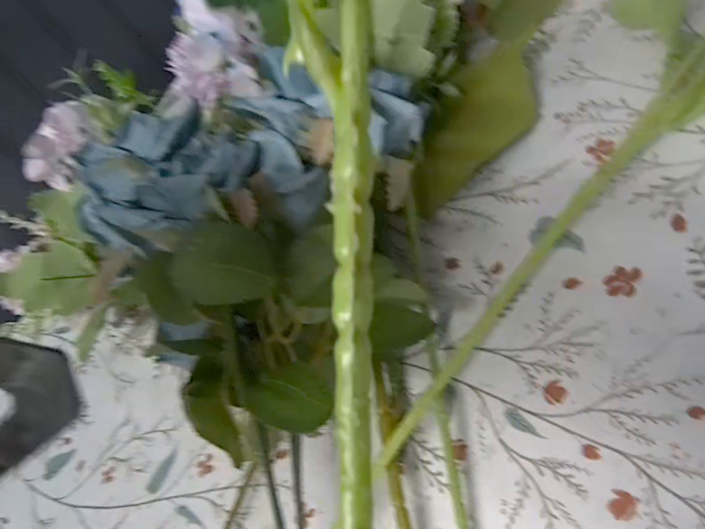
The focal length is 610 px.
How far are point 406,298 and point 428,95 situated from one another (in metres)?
0.14

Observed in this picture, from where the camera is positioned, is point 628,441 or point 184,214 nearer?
point 628,441

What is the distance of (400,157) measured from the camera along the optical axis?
300 millimetres

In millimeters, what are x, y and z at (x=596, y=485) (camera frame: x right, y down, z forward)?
(103, 88, 247)

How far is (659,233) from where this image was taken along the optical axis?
295mm

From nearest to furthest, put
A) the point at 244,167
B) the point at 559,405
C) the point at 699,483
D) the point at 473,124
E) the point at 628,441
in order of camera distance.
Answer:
the point at 699,483 → the point at 628,441 → the point at 559,405 → the point at 244,167 → the point at 473,124

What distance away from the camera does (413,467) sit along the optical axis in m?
0.29

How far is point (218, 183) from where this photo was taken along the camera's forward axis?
0.928 ft

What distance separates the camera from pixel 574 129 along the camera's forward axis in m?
0.36

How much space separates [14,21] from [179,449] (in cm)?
43.8

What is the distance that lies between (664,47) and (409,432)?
24.9cm

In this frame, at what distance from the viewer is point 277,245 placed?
29.5 centimetres

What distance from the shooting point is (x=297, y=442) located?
0.33 metres

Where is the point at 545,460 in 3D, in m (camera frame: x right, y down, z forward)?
(0.086, 0.083, 0.263)

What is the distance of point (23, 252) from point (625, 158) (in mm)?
376

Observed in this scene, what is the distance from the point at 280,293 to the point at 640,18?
26.7 centimetres

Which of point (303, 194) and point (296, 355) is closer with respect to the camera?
point (296, 355)

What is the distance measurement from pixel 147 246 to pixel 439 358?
156mm

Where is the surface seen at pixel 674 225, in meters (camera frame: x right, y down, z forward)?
(0.154, -0.016, 0.294)

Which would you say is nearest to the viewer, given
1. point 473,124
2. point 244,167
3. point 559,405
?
point 559,405

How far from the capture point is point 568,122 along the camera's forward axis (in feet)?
1.19

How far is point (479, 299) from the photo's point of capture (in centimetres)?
32.7

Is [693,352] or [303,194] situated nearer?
[693,352]
